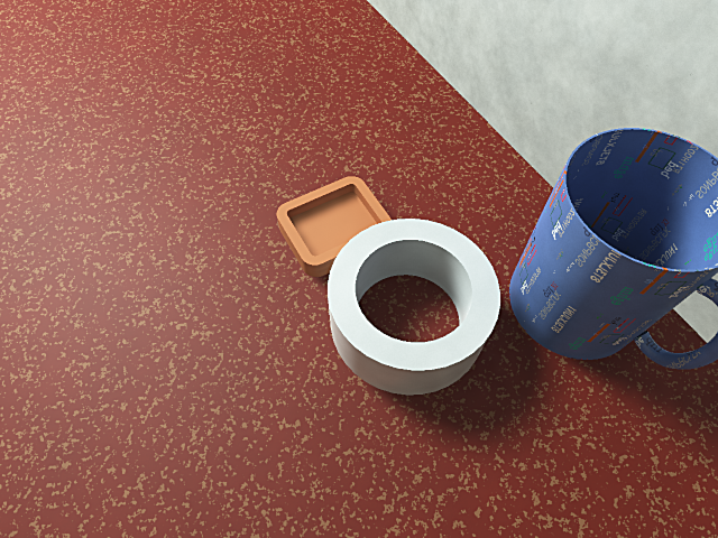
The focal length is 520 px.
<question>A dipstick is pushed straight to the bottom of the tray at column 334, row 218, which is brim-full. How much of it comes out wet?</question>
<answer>Around 10 millimeters.</answer>
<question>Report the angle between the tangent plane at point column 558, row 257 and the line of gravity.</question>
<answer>Around 1 degree.</answer>
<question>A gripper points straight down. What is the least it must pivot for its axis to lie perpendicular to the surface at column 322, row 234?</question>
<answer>Around 0 degrees.</answer>
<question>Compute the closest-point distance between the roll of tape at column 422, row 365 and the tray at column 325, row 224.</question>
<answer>Around 7 millimeters.</answer>
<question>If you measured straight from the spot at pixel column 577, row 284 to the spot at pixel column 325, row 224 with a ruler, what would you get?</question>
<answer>Around 194 millimeters.</answer>
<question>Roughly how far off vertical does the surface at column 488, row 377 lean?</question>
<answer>Around 90 degrees.</answer>
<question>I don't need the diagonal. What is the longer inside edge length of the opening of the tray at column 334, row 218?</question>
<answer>Around 61 millimeters.</answer>
